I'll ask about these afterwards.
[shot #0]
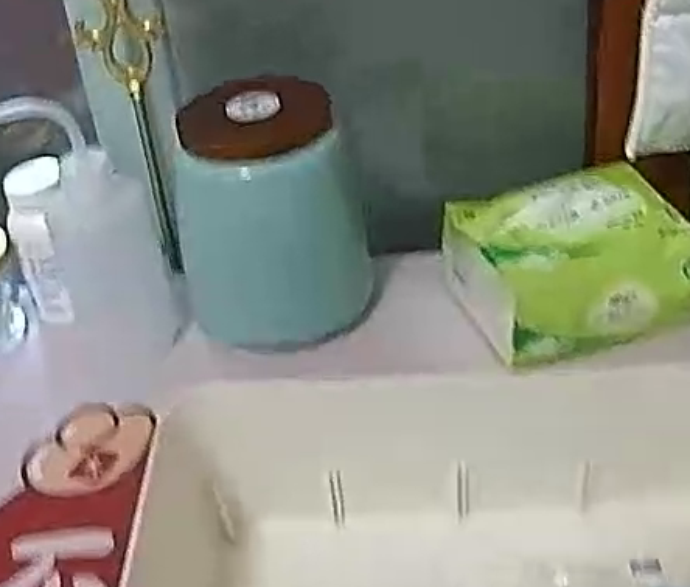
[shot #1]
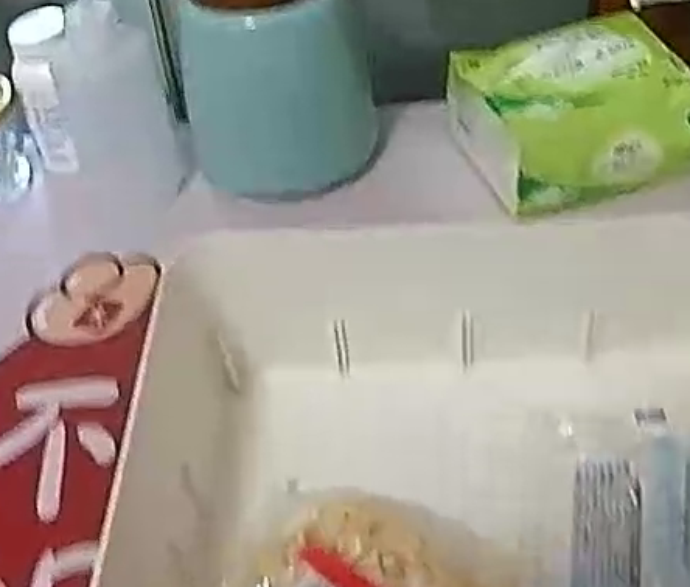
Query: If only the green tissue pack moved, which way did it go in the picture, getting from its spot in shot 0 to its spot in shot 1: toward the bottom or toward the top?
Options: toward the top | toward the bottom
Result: toward the top
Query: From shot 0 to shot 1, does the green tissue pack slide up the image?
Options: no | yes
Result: yes
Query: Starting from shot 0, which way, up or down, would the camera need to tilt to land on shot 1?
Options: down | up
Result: down
